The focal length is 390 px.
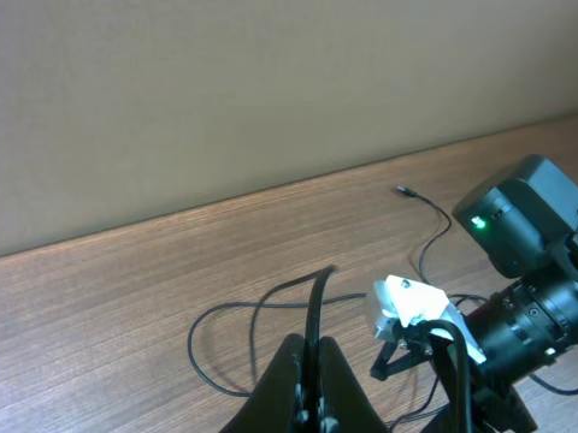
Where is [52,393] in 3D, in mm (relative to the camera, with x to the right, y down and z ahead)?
(-246, 185, 419)

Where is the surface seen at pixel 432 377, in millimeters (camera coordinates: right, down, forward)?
(175, 195, 460)

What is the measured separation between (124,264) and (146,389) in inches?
6.32

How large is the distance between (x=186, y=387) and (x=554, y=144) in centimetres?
78.8

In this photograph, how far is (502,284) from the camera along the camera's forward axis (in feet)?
1.788

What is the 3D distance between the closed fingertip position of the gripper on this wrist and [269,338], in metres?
0.395

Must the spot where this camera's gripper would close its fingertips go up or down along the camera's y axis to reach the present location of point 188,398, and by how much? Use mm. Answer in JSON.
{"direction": "down", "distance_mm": 163}

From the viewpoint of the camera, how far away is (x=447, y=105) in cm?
62.4

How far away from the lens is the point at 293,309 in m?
0.496

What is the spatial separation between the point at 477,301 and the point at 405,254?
11.7 centimetres

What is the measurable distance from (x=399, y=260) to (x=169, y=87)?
0.372 metres

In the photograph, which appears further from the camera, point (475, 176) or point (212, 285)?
point (475, 176)

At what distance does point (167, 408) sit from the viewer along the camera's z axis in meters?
0.420

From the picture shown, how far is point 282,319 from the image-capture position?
1.601ft

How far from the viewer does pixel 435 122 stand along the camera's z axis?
25.59 inches

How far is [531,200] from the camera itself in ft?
0.730

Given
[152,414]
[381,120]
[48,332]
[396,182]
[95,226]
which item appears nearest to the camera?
[152,414]

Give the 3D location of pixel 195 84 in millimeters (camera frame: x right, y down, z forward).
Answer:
(-99, -141, 425)

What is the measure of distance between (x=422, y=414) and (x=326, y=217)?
288 millimetres

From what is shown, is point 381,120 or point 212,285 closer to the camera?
point 212,285

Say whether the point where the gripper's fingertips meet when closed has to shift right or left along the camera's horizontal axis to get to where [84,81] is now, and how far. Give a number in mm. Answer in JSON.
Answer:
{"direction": "left", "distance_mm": 196}

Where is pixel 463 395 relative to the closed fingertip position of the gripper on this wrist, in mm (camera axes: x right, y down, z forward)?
(100, 74, 132)

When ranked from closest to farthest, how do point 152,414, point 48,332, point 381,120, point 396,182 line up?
point 152,414
point 48,332
point 381,120
point 396,182

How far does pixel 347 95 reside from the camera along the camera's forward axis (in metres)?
0.523

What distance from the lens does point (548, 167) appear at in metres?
0.236

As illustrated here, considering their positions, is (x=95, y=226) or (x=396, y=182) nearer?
(x=95, y=226)

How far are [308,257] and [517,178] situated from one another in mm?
344
